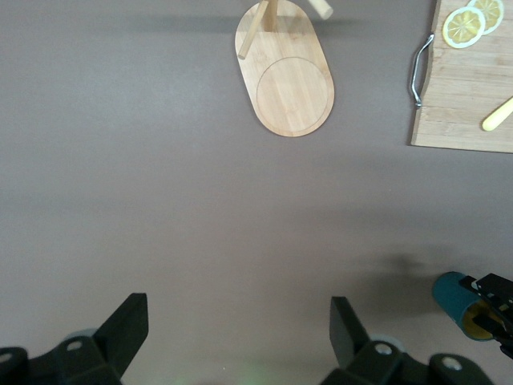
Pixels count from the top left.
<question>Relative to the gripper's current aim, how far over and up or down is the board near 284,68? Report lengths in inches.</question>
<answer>Shift it 2.0 inches right and 9.4 inches up.</answer>
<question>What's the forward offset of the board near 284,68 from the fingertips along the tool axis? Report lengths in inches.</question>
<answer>14.4 inches.</answer>
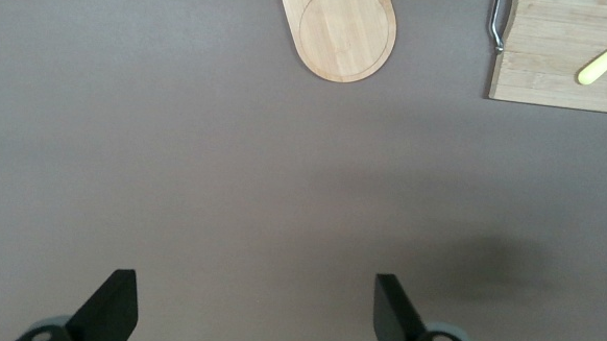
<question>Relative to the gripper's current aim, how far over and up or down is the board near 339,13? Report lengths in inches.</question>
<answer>Shift it 3.4 inches right and 7.9 inches up.</answer>
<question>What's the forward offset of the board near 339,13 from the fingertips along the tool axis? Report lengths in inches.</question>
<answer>15.4 inches.</answer>
